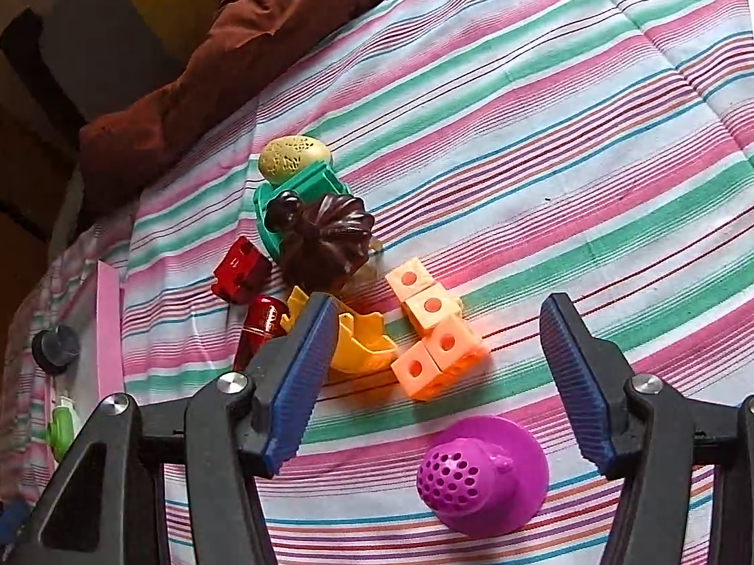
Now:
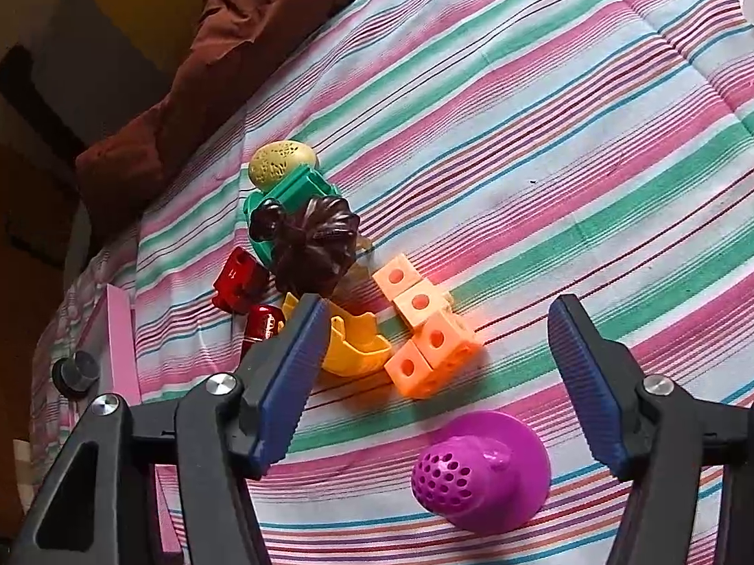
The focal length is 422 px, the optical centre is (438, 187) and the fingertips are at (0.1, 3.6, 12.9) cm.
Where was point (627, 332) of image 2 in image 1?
[630, 348]
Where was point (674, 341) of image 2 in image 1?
[674, 358]
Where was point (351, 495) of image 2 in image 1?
[343, 492]
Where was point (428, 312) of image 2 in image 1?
[440, 315]
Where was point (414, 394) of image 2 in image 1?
[418, 395]
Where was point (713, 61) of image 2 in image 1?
[726, 100]
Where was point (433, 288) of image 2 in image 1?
[446, 293]
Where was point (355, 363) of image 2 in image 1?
[361, 361]
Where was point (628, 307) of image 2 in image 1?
[633, 324]
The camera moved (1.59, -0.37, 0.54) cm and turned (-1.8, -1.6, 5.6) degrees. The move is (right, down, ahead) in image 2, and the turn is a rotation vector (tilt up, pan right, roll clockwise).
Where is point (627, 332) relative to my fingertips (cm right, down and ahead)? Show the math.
In image 1: (630, 348)
Lens distortion: too large to triangulate
Estimated depth: about 15.3 cm
Right of the camera: about 7.7 cm
Down from the camera: about 6.0 cm
Offset = (right, down, depth) - fingertips = (7.7, 6.0, 15.3) - (0.1, 3.6, 12.9) = (7.6, 2.4, 2.4) cm
Is that point where the fingertips would close? no
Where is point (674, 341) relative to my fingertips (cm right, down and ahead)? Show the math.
In image 1: (674, 358)
Lens distortion: too large to triangulate
Estimated depth: about 14.1 cm
Right of the camera: about 9.4 cm
Down from the camera: about 6.1 cm
Offset = (right, down, depth) - fingertips = (9.4, 6.1, 14.1) - (0.1, 3.6, 12.9) = (9.3, 2.5, 1.2) cm
Is that point where the fingertips would close? no
